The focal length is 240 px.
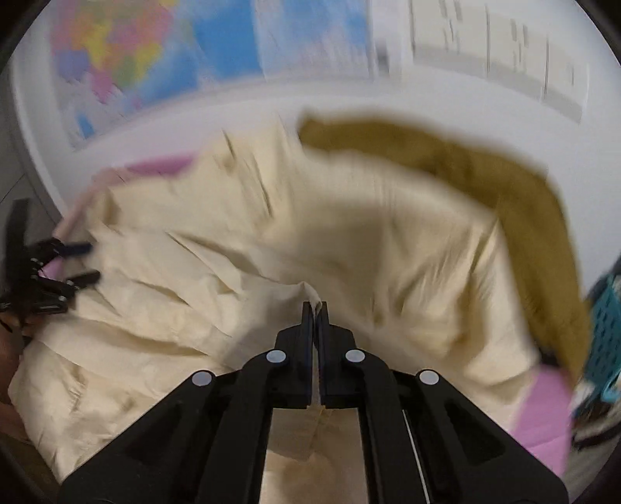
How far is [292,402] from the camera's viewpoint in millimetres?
61

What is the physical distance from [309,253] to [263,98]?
0.237m

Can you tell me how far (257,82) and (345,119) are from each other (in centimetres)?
13.8

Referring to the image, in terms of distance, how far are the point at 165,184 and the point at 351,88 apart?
0.287 metres

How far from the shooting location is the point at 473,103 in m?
0.201

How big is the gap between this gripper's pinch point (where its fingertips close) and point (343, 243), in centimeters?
9.3

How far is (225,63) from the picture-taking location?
0.241m

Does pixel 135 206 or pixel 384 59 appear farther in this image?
pixel 135 206

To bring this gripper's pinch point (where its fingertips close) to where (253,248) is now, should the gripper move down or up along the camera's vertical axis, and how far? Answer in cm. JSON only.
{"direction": "up", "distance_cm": 3.9}

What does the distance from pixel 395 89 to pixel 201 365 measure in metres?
0.347

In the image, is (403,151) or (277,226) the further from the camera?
(277,226)

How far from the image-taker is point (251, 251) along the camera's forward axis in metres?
0.219

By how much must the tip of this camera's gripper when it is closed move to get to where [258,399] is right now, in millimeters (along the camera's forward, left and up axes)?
(-77, 15, -2)

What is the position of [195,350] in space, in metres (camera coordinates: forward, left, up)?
(0.164, 0.093, -0.080)

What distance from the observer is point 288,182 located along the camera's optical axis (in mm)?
236

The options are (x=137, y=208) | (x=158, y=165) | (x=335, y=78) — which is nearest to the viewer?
(x=335, y=78)

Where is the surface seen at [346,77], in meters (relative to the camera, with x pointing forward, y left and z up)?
(0.235, -0.043, 0.212)

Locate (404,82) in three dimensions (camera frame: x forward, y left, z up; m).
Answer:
(0.218, -0.111, 0.202)

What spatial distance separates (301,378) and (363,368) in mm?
19

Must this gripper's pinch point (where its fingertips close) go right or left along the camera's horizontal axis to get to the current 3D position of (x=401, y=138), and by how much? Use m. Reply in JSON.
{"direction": "right", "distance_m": 0.086}

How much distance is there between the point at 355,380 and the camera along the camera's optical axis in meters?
0.065

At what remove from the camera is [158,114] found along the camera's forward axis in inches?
12.82

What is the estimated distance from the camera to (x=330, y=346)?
0.081m

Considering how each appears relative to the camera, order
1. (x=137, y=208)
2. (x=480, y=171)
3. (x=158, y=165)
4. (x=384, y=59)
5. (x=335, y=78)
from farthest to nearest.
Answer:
(x=158, y=165) > (x=137, y=208) > (x=335, y=78) > (x=384, y=59) > (x=480, y=171)

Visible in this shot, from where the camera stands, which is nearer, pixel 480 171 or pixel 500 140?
pixel 480 171

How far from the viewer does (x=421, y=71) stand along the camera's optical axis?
20.0 cm

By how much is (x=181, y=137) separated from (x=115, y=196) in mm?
163
